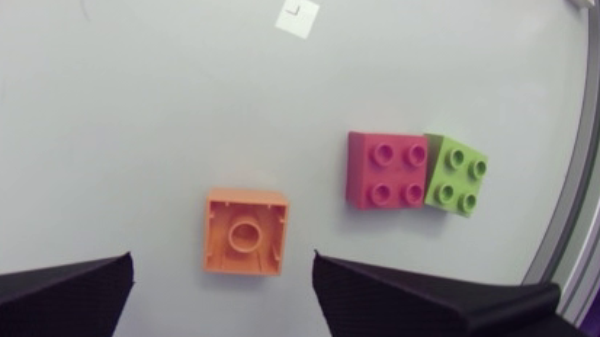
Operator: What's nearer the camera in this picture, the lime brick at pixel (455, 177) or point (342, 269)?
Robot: Point (342, 269), it seems.
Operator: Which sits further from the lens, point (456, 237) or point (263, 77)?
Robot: Point (456, 237) is farther.
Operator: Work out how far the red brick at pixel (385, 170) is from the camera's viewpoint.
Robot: Depth: 13.4 centimeters.
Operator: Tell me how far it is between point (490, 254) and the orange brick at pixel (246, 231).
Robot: roughly 15.6 centimeters
